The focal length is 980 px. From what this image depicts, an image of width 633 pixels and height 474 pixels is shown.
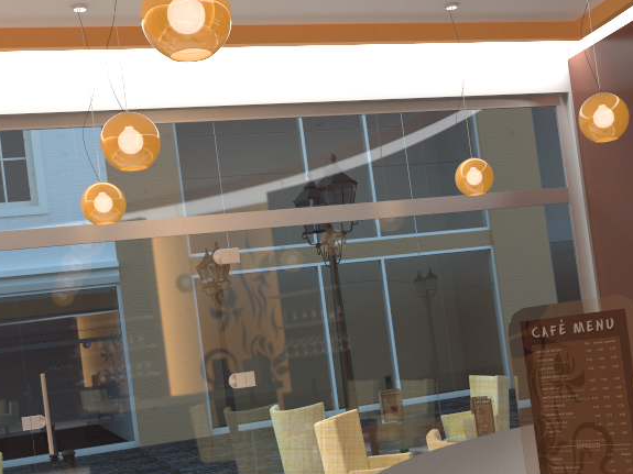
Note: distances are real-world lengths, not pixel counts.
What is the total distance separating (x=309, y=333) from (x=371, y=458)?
60.5 inches

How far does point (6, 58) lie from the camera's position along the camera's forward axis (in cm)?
742

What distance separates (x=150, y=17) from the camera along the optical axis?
3.22 metres

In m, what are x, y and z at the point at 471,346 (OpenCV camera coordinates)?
(1.35, 0.96, 8.39)

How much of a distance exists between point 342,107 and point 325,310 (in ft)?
5.69

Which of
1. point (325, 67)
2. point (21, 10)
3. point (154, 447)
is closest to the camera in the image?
point (21, 10)

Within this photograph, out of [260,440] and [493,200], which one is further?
[493,200]

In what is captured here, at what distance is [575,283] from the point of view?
8.76 meters

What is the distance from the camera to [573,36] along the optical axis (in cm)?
849

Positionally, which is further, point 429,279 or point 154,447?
point 429,279

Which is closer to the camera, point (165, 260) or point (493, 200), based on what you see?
point (165, 260)

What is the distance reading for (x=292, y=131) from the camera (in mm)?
8202

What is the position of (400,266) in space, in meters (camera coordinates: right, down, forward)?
(0.71, 0.25, 8.30)

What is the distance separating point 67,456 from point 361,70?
3.92m

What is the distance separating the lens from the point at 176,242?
779cm

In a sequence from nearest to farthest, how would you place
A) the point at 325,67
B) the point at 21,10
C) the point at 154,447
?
the point at 21,10
the point at 154,447
the point at 325,67

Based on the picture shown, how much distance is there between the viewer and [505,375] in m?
8.43

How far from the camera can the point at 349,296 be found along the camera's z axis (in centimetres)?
814

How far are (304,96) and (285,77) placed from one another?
213 mm

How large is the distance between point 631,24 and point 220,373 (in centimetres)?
437

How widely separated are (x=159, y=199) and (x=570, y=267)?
12.2ft

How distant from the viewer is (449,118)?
28.3 ft

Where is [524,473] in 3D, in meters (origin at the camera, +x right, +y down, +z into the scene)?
(0.53, 0.61, 2.45)
